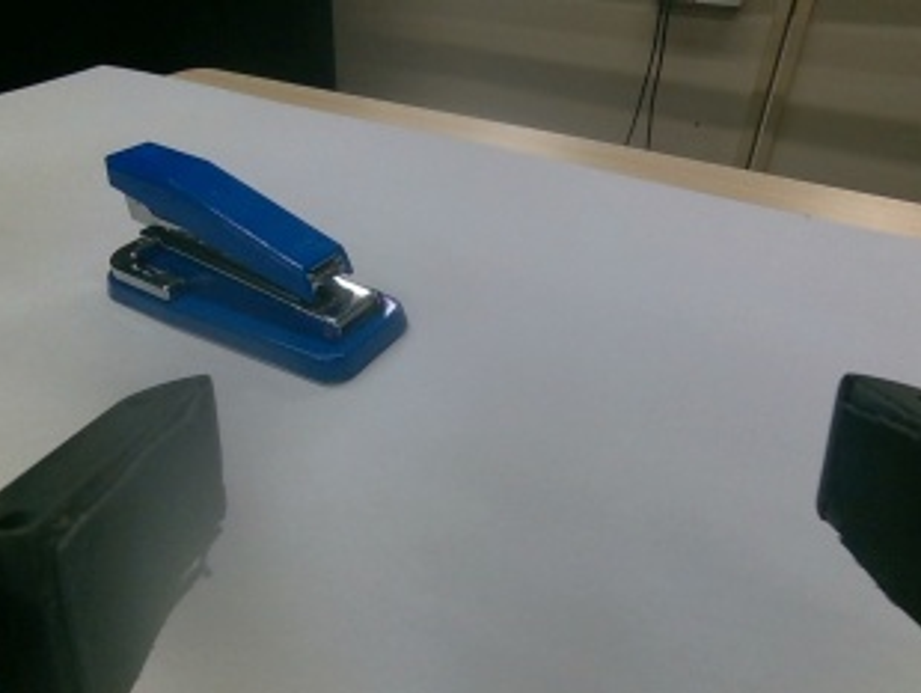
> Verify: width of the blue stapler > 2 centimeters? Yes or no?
yes
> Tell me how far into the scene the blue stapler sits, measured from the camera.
25.5 centimeters
